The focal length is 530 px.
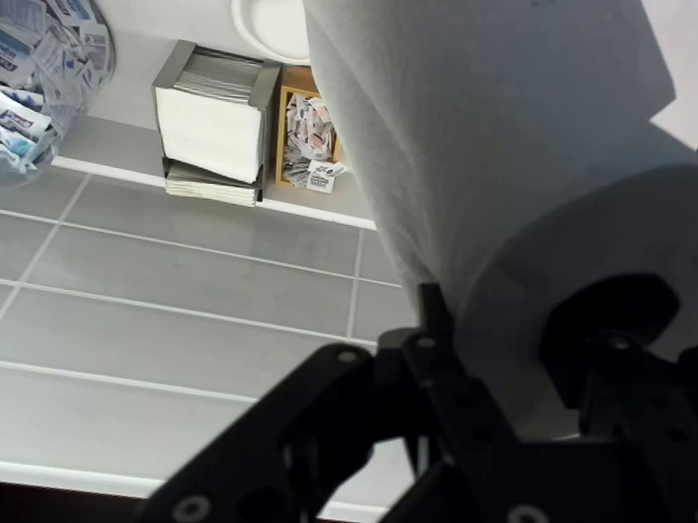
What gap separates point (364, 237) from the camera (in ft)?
2.70

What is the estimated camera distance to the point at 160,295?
70.3 centimetres

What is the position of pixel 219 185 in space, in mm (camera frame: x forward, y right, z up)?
(769, -181, 107)

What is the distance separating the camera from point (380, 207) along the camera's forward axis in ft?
0.57

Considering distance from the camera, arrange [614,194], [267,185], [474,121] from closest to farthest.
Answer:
[614,194] → [474,121] → [267,185]

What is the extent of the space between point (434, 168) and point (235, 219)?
2.236 ft

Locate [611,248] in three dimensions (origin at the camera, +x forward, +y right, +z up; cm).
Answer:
(12.4, 6.3, 0.3)

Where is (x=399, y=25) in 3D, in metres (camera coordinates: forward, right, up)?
(0.160, 0.015, 0.071)

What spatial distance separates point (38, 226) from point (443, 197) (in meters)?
0.74

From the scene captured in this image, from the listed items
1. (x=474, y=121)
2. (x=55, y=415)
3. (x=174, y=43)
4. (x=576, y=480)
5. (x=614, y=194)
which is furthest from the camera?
(x=174, y=43)

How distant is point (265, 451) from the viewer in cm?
9.2

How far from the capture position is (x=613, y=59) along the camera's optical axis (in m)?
0.14

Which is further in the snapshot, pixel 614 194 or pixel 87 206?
pixel 87 206

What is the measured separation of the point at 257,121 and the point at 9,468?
0.46m

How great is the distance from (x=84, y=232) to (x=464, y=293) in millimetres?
721

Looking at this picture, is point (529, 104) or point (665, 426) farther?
point (529, 104)

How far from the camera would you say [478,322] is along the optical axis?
134 millimetres

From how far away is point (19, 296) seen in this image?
67.1 cm

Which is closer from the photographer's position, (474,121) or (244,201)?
(474,121)

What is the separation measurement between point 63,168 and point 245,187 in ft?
0.87

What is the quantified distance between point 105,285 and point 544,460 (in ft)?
2.29

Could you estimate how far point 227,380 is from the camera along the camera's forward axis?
0.65m

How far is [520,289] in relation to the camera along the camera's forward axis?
12.9 centimetres
